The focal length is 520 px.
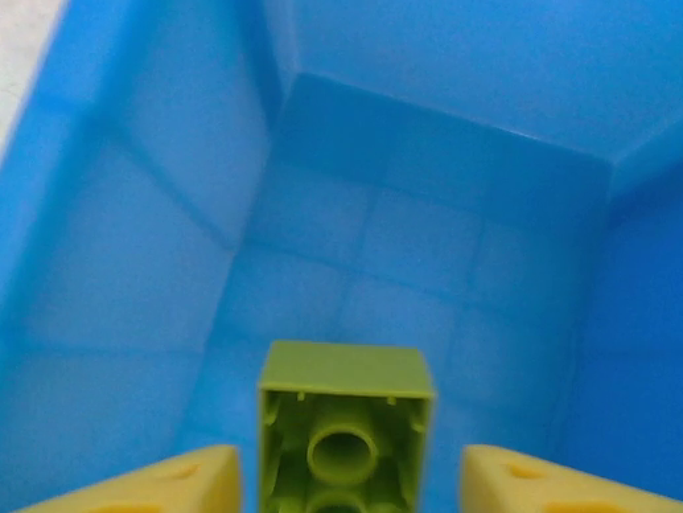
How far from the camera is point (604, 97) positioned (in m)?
0.16

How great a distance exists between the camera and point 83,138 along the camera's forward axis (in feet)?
0.27

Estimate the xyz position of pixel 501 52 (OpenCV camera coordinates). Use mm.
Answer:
(48, -61, 156)

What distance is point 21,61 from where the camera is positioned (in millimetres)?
202

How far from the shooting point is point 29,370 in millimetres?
81

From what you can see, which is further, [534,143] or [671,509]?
[534,143]

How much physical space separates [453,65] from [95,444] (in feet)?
0.48

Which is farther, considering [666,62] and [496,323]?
[496,323]

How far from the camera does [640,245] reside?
0.538 feet

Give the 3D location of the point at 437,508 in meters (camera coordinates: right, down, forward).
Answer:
(0.033, 0.085, 0.171)

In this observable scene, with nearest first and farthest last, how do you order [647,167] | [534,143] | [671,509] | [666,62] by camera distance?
[671,509], [666,62], [647,167], [534,143]

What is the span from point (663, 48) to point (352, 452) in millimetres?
128

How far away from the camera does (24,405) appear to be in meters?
0.08

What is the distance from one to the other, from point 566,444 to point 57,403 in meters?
0.15

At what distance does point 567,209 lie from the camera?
192 millimetres

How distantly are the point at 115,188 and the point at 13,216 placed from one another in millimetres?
20

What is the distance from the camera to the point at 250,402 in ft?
0.58
